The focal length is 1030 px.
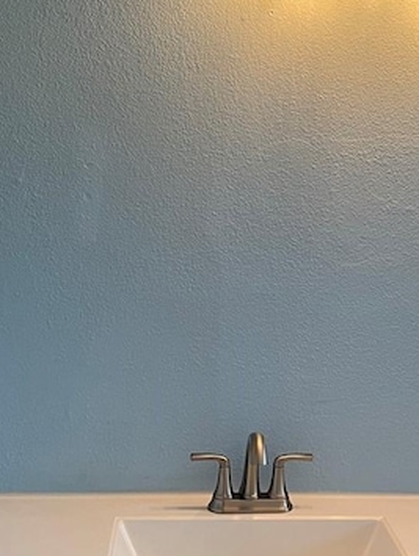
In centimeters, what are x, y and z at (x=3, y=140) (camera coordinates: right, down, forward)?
(-43, -29, 220)

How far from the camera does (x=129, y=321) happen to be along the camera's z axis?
7.34 feet

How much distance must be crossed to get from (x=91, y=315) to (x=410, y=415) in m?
0.74

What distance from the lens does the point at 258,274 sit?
7.33 feet

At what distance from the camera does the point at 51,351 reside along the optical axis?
2.24 m

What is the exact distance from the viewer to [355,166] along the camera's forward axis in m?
2.22

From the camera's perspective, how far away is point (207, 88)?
219 cm

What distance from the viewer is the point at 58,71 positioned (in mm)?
2183

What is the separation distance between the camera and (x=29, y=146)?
2198 millimetres

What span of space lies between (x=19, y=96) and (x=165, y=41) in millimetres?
326

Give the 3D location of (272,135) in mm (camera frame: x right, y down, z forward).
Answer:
(135, -304, 2206)

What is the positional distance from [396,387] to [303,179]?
51 centimetres

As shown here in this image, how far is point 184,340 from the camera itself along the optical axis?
7.36 ft

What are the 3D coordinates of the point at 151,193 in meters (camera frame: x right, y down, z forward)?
(-0.12, -0.18, 2.21)

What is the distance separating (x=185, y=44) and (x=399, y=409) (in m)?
0.92

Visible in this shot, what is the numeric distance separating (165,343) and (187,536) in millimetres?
415

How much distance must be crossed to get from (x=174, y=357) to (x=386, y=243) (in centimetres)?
53

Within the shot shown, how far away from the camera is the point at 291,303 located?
224 cm
